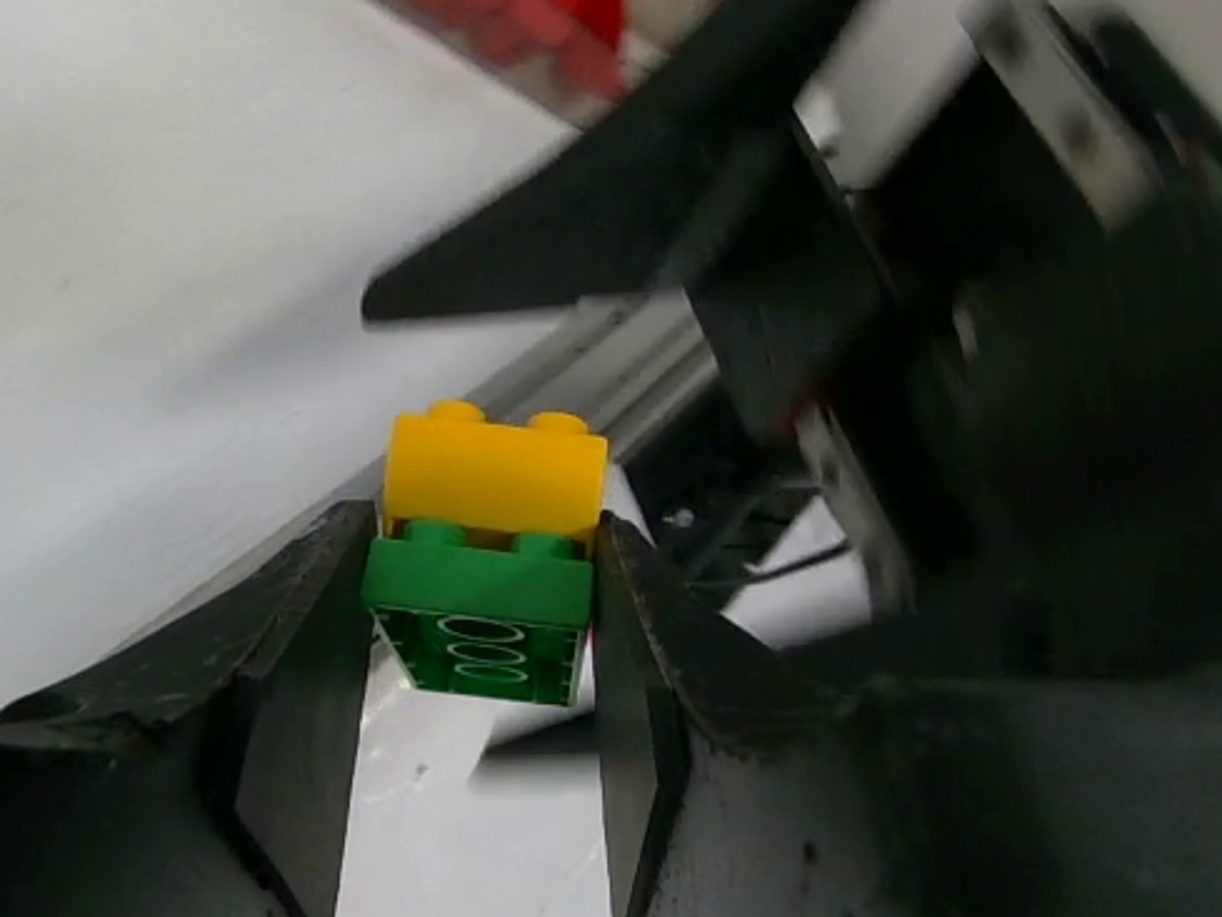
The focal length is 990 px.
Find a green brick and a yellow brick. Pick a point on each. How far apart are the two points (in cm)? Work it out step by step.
Green brick: pixel (478, 615), depth ~ 13.5 cm
Yellow brick: pixel (493, 470), depth ~ 14.4 cm
Offset across the image ~ 2.0 cm
Depth offset = 14.4 - 13.5 = 0.9 cm
Distance = sqrt(offset across the image**2 + depth offset**2) = sqrt(2.0**2 + 0.9**2) = 2.2 cm
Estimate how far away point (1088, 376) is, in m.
0.14
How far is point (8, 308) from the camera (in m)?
0.30
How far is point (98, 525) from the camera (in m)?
0.32
